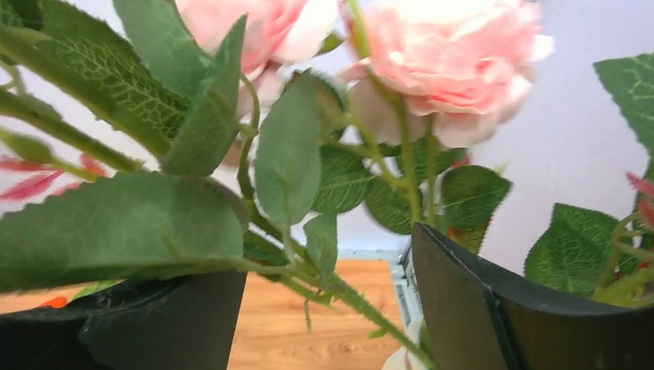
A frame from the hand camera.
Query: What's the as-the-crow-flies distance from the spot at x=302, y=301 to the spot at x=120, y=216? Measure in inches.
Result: 19 inches.
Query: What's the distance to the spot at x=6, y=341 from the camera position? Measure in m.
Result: 0.04 metres.
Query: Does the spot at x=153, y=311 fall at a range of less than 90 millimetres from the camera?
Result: Yes.
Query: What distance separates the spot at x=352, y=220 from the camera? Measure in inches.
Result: 23 inches.
